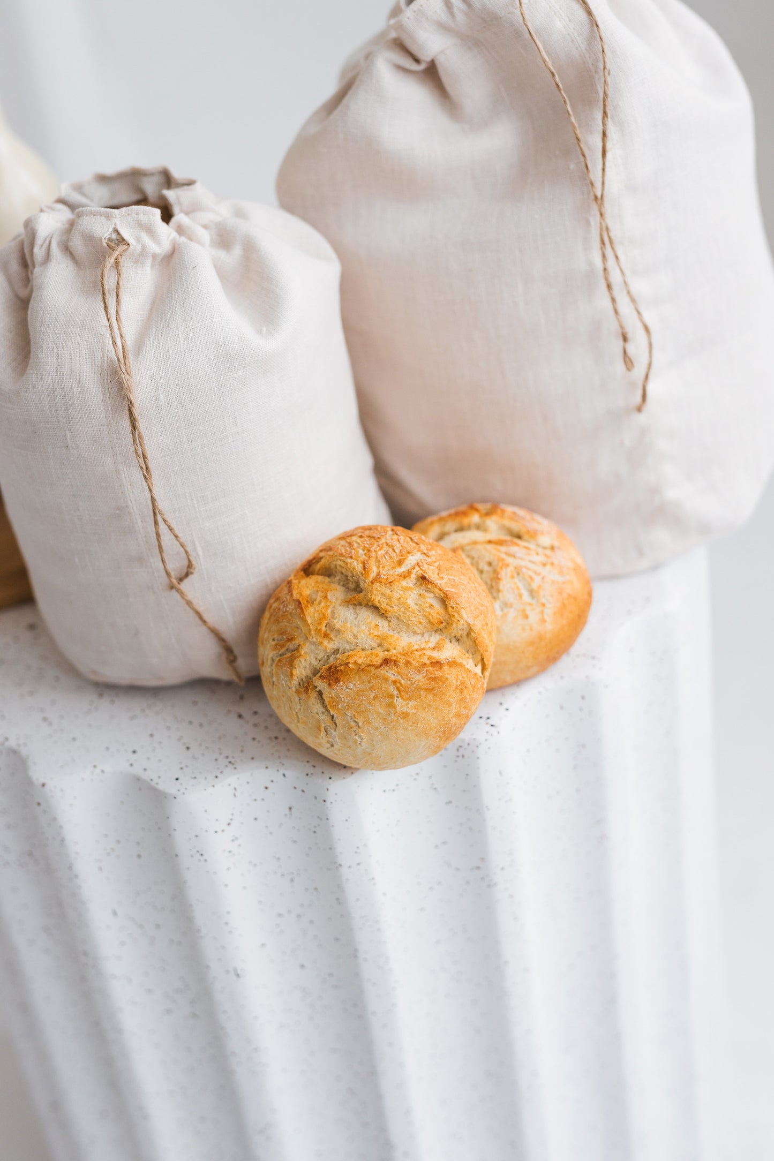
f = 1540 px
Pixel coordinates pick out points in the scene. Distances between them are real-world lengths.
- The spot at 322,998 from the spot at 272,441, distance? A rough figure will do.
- Approx. 9 inches
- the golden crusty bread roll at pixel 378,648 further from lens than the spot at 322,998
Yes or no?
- No
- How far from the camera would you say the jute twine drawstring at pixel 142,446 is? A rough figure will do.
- Approx. 22 inches
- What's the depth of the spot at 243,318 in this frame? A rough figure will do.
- Approx. 23 inches
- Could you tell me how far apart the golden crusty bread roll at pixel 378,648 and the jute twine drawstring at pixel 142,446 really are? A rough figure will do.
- Approx. 4 inches
